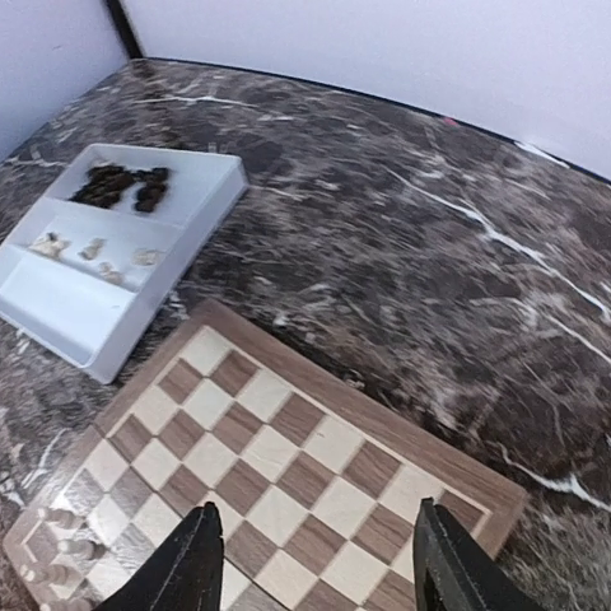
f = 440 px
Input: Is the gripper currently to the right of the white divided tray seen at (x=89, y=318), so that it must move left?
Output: Yes.
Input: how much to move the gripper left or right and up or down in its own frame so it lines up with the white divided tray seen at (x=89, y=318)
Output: 22.8 centimetres left, 9.5 centimetres down.
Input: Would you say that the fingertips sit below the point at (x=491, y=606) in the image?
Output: No.
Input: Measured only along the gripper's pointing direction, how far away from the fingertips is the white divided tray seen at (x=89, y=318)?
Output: Approx. 28.9 centimetres.
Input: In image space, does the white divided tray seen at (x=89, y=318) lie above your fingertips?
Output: Yes.
